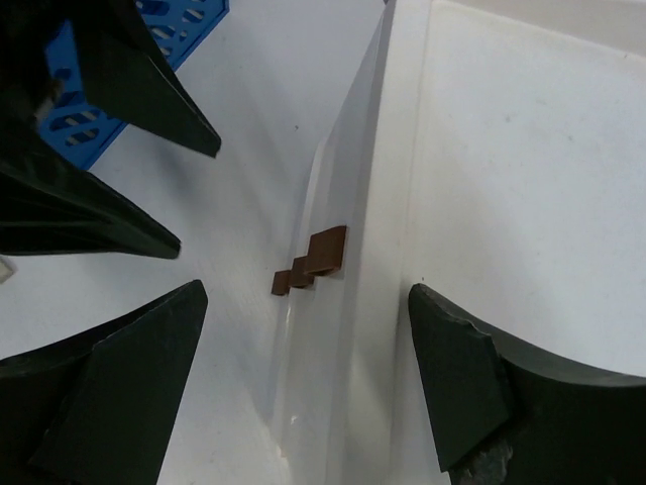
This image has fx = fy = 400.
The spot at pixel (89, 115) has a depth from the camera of 32.7 centimetres.
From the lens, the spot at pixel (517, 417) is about 7.0 centimetres away.
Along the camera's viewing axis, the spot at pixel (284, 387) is 36.0 centimetres out.
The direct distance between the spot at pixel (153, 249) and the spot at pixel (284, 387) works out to 21.7 centimetres.
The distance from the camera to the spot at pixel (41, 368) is 6.9 centimetres.
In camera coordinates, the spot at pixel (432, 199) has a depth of 16.6 centimetres.
